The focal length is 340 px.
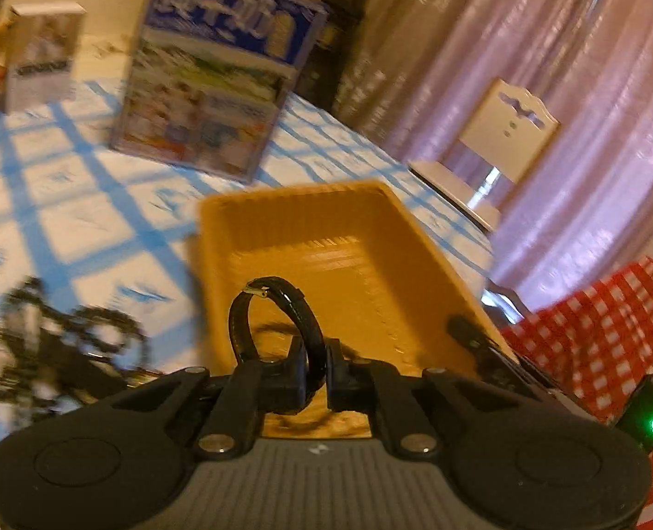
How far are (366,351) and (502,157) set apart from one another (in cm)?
135.3

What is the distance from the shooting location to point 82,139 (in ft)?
1.25

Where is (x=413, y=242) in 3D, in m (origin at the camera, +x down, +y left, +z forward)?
(-0.022, -0.085, 0.326)

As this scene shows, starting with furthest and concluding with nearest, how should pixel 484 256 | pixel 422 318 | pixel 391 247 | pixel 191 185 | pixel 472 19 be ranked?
pixel 472 19 > pixel 484 256 > pixel 191 185 > pixel 391 247 > pixel 422 318

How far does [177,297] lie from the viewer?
0.935ft

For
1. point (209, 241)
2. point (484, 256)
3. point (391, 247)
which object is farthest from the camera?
point (484, 256)

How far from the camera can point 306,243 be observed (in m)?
0.39

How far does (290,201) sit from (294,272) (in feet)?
0.24

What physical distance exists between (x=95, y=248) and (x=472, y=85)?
1601 millimetres

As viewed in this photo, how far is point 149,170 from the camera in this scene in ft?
1.30

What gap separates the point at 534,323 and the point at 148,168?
881mm

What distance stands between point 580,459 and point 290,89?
44.7 cm

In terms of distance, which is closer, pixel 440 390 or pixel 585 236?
pixel 440 390

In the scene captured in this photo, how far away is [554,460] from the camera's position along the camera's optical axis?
0.152 feet

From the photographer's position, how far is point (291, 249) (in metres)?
0.38

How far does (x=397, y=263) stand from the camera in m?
0.35

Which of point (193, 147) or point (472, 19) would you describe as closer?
point (193, 147)

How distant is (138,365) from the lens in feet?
0.73

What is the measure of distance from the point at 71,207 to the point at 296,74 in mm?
309

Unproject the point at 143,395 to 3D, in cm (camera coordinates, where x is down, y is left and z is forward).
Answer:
(3.3, 4.6, 7.3)

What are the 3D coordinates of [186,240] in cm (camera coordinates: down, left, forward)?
(-2.6, 14.7, 33.9)

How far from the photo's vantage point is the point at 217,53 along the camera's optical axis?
0.34m

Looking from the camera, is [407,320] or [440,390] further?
[407,320]
